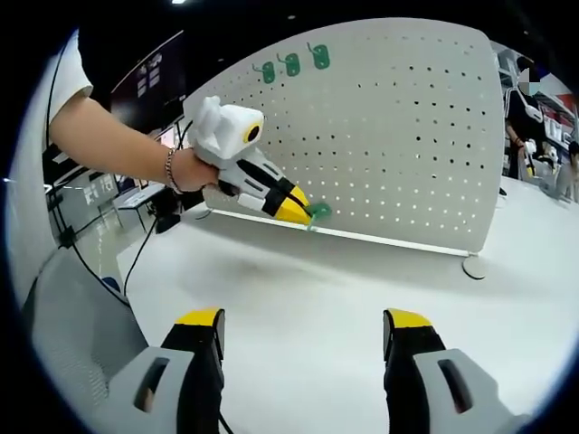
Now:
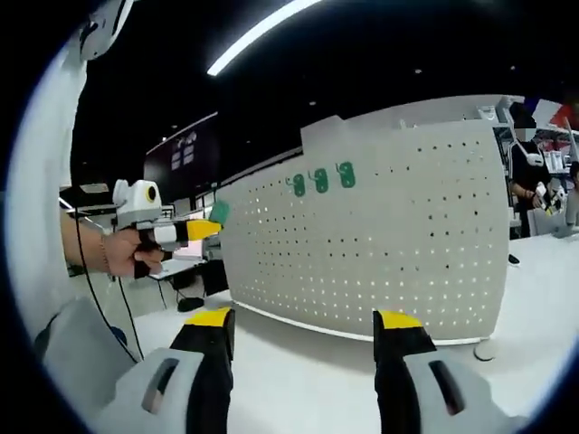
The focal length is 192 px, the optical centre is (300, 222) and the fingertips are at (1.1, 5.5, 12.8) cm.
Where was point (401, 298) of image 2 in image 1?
[382, 203]
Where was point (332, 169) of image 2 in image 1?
[304, 50]
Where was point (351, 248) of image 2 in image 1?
[327, 144]
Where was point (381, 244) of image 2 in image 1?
[361, 141]
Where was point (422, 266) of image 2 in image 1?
[405, 171]
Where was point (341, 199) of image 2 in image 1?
[314, 82]
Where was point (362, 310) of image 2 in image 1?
[344, 210]
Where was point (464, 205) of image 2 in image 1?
[456, 117]
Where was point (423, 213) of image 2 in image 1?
[409, 115]
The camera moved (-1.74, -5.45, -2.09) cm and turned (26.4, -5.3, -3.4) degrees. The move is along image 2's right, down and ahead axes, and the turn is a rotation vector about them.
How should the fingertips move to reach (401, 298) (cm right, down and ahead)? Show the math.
Same point in image 1: (382, 203)
Lens distortion: too large to triangulate
Depth: about 27.2 cm
Right of the camera: about 16.9 cm
Down from the camera: about 12.9 cm
Offset = (right, down, depth) - fingertips = (16.9, 12.9, 27.2) - (1.1, 5.5, 12.8) = (15.8, 7.4, 14.4) cm
Is that point where the fingertips would close? no
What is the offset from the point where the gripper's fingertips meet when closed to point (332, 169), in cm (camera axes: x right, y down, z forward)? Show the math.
Same point in image 1: (304, 50)
Lens distortion: too large to triangulate
Depth: about 33.1 cm
Right of the camera: about 5.7 cm
Down from the camera: about -9.4 cm
Offset = (right, down, depth) - fingertips = (5.7, -9.4, 33.1) - (1.1, 5.5, 12.8) = (4.6, -14.9, 20.3) cm
Is that point where the fingertips would close? no
